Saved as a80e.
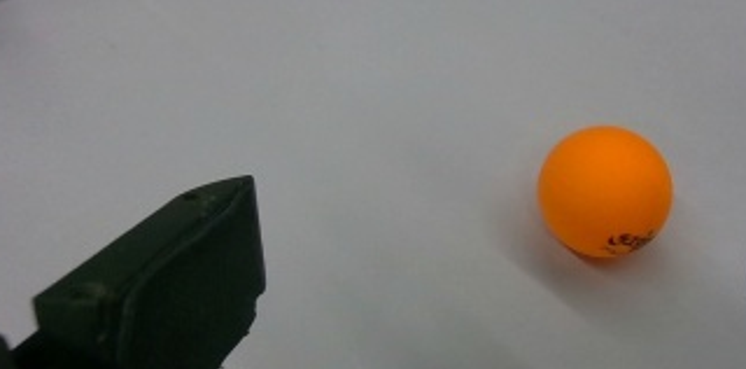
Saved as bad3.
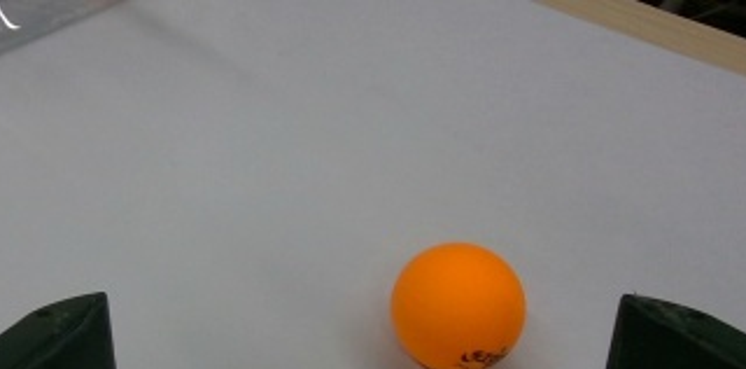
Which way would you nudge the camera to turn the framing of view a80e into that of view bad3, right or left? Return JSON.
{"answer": "right"}
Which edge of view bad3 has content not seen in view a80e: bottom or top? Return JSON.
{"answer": "top"}
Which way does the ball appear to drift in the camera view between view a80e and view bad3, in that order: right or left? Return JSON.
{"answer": "left"}
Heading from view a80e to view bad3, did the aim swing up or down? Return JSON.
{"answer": "up"}
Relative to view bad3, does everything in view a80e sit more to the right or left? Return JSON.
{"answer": "right"}
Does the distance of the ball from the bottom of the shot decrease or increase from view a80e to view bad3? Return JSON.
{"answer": "decrease"}
